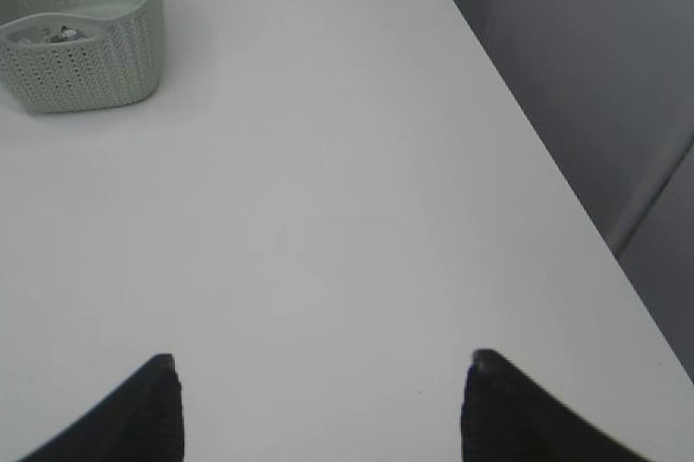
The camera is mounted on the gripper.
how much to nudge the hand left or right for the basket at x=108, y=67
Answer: 168 mm left
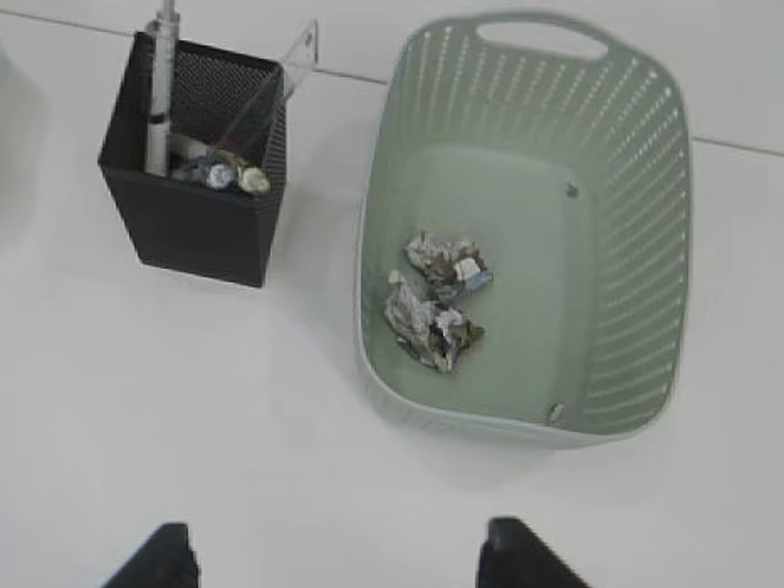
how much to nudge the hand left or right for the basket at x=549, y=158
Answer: 138 mm right
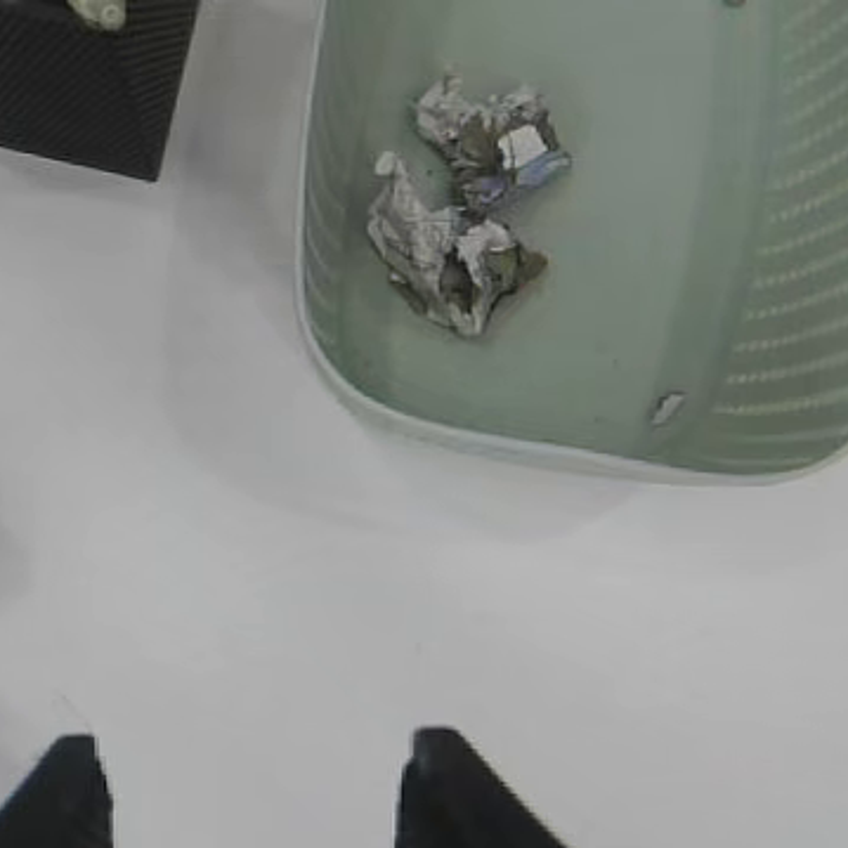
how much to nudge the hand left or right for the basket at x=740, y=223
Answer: 161 mm right
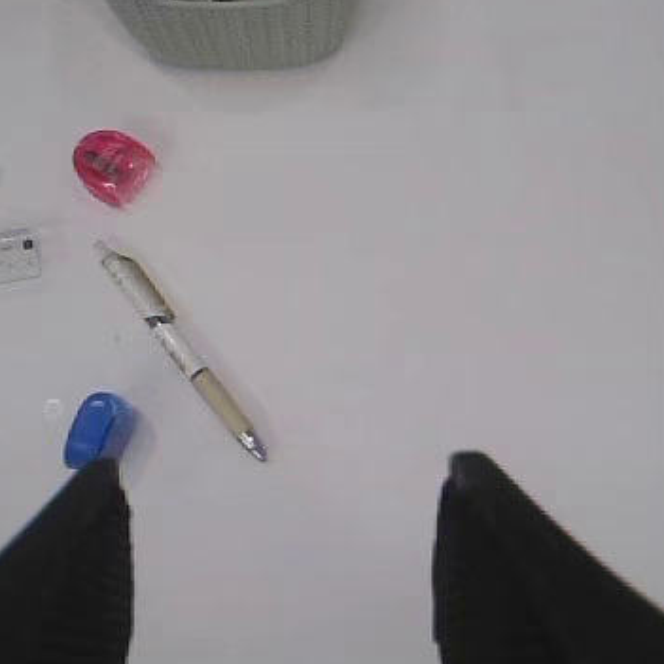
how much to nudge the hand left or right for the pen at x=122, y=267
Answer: 76 mm left
